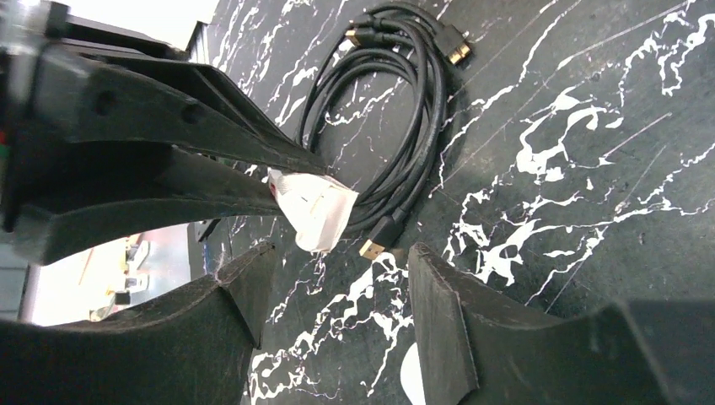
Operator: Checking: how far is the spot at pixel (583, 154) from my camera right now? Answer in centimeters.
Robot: About 15.8 centimeters from the camera.
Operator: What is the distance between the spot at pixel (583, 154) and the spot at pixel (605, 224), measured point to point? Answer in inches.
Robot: About 1.3 inches, straight-line.
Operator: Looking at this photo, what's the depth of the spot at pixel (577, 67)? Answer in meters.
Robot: 0.166 meters from the camera.
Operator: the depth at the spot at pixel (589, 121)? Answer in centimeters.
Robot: It's 15.9 centimeters away.
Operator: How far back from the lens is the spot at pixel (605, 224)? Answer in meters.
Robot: Around 0.148 meters.
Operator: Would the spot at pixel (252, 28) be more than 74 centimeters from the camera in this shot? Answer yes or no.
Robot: No
